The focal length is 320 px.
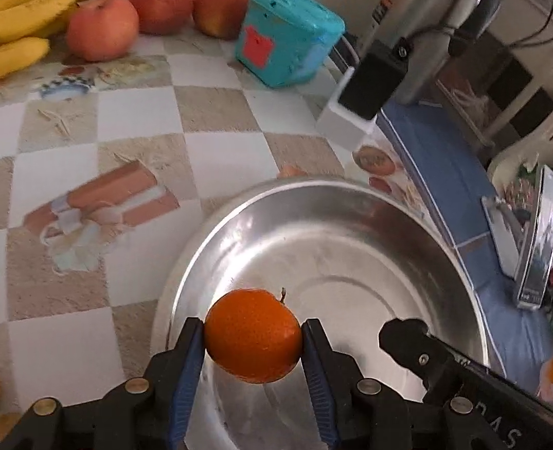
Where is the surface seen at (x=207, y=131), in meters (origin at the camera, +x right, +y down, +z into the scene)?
(-0.054, -0.075, 0.240)

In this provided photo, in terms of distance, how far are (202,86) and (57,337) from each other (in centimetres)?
23.8

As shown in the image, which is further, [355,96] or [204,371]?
[355,96]

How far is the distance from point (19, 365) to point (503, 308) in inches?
16.92

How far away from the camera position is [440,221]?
0.297 meters

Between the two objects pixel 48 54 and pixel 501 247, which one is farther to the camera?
pixel 501 247

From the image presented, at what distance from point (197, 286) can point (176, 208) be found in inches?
2.50

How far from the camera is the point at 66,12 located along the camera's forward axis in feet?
0.676

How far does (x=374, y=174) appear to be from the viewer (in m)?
0.291

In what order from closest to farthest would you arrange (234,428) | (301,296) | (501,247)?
1. (234,428)
2. (301,296)
3. (501,247)

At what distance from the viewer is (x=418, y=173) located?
32.3 cm

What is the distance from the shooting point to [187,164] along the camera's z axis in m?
0.219

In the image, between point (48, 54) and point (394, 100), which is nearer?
point (48, 54)

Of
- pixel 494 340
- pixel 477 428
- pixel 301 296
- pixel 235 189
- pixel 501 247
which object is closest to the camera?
pixel 477 428

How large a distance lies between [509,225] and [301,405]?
1.214 ft

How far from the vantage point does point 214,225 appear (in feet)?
0.547

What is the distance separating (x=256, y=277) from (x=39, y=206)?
15.2cm

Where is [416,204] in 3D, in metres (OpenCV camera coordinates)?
(0.140, -0.021, 0.294)

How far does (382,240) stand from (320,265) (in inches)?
2.32

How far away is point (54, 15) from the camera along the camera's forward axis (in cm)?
19.5

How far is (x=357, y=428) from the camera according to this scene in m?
0.063

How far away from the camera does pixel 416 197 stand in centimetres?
29.9

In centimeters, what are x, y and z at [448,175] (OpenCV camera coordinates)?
(21.7, -6.4, 35.2)
